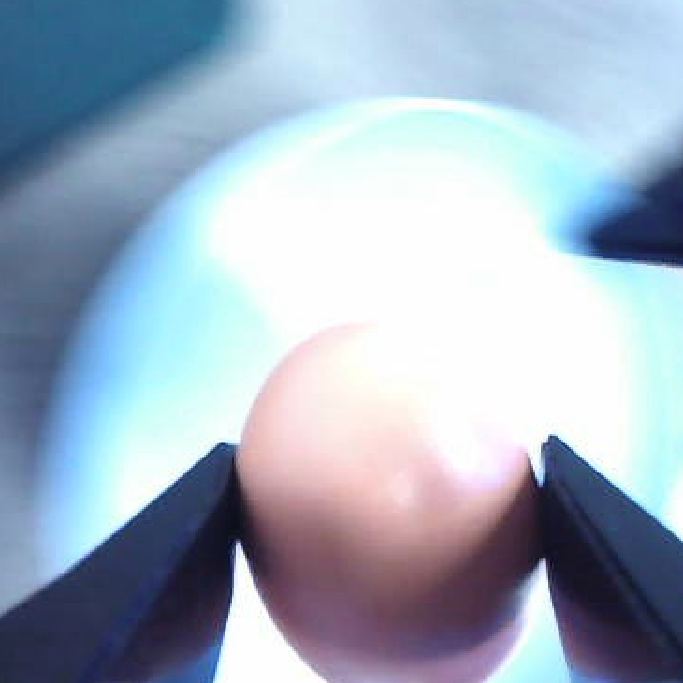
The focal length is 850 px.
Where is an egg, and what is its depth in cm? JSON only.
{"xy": [392, 524], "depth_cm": 9.8}
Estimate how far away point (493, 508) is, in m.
0.104
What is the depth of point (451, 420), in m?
0.106
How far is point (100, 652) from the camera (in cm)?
7.4
